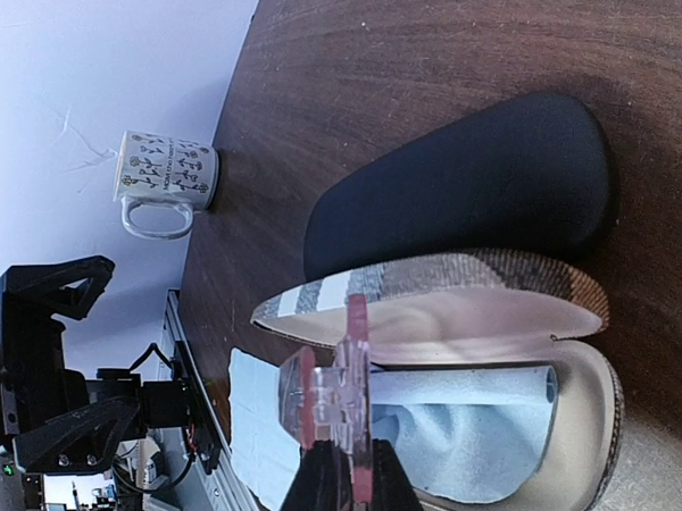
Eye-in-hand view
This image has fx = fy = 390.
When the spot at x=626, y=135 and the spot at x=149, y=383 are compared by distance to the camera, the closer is the spot at x=626, y=135.
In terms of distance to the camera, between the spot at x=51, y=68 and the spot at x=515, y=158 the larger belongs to the spot at x=51, y=68.
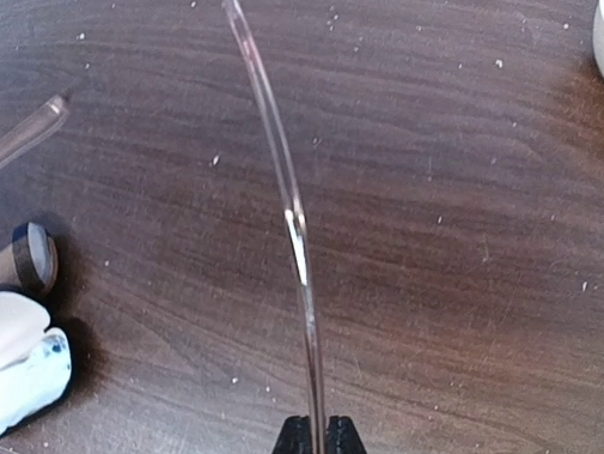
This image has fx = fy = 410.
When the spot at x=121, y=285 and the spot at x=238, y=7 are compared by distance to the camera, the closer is the spot at x=121, y=285.
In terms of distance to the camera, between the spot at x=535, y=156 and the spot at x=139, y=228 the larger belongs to the spot at x=139, y=228.
